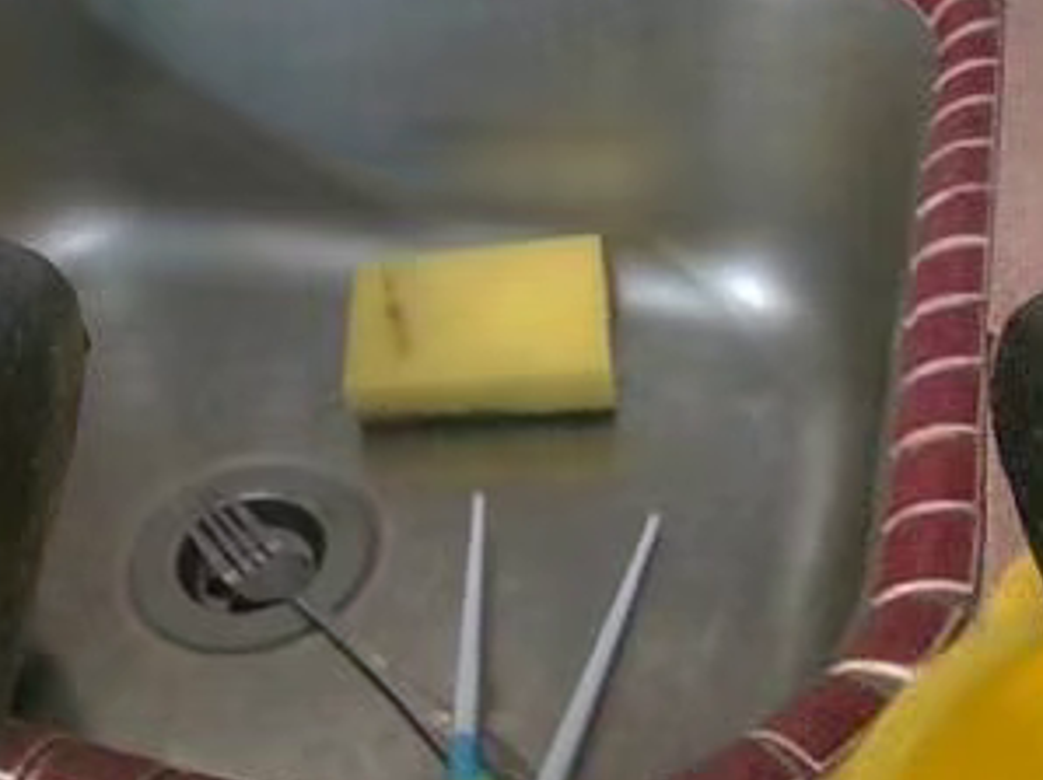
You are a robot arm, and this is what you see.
1. in this photo, which way does the drain have to slide to end up at the sponge: right or left?
right
2. Down or up in the picture: which way must the sponge go to end up at the drain?
down
